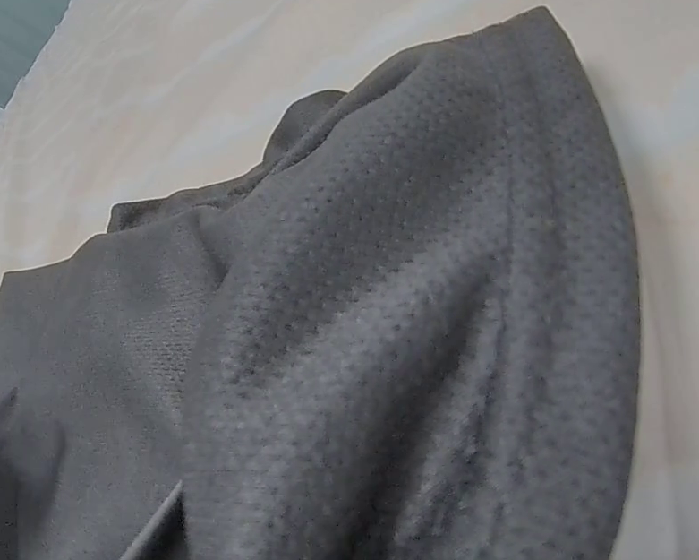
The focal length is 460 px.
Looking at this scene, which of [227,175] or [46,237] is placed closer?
[227,175]

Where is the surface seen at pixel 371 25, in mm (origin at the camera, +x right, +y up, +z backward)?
(11, 94, -159)

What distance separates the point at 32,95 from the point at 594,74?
2.865 feet

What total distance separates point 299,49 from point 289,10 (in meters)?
0.039

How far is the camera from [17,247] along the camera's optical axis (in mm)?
330

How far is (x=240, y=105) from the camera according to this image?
0.636 feet

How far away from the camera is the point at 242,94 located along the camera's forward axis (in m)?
0.196

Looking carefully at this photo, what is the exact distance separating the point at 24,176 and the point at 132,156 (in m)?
0.282

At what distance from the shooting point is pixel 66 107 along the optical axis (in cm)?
42.8

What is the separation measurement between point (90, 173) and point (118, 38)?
232 mm

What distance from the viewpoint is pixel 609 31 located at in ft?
0.338

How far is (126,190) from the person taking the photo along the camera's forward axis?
231 mm

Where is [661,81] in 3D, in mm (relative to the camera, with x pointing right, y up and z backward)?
(73, 42, -92)

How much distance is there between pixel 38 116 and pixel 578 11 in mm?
655

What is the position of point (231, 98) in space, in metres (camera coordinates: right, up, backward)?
(-0.054, 0.084, -0.201)

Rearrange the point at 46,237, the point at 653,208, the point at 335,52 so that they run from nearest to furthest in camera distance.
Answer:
the point at 653,208
the point at 335,52
the point at 46,237

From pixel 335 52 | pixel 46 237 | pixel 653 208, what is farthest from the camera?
pixel 46 237

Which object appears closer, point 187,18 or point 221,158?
point 221,158

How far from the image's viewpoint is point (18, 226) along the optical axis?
13.85 inches

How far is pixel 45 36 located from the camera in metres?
1.545

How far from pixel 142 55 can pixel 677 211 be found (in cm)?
36.9

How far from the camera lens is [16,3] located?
1366mm
